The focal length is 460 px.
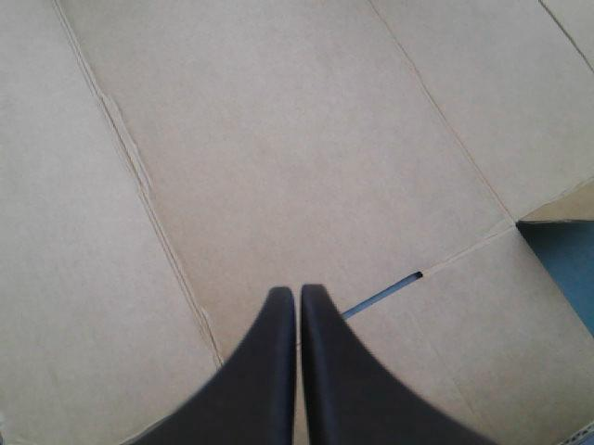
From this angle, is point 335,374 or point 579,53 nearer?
point 335,374

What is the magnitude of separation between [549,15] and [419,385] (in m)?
0.25

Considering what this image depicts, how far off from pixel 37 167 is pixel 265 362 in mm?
246

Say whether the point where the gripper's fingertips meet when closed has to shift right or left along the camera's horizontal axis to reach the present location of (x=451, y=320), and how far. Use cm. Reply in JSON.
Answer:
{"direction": "right", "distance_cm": 8.1}

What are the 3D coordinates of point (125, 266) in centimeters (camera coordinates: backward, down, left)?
(-25.3, 3.7, 9.2)

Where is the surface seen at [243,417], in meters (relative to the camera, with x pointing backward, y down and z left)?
(-0.064, 0.030, 0.007)

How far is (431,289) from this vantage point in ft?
0.81

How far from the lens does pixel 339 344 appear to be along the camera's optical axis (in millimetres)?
86

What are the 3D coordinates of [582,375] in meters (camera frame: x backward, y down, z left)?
(-0.233, 0.089, -0.145)

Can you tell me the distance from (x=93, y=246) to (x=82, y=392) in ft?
0.25

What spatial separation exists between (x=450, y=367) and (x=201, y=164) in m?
0.17

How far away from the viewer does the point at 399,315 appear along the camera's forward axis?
0.798 feet

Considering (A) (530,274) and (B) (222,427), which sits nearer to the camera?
(B) (222,427)

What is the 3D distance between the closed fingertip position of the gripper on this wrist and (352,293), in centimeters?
13.2

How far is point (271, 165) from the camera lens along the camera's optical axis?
0.894 feet

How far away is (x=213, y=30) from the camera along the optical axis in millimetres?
305

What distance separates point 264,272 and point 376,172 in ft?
0.29

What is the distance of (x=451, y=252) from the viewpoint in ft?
0.83

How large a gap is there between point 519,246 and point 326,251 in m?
0.11

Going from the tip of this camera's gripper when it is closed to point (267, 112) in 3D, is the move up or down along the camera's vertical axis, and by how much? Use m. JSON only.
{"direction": "up", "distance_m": 0.086}

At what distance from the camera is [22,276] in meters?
0.25

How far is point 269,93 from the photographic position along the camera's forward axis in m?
0.29

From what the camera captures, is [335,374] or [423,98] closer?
[335,374]

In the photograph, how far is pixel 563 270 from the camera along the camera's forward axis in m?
0.25

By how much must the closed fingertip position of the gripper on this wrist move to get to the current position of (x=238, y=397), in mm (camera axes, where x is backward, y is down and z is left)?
(50, -1, 10)
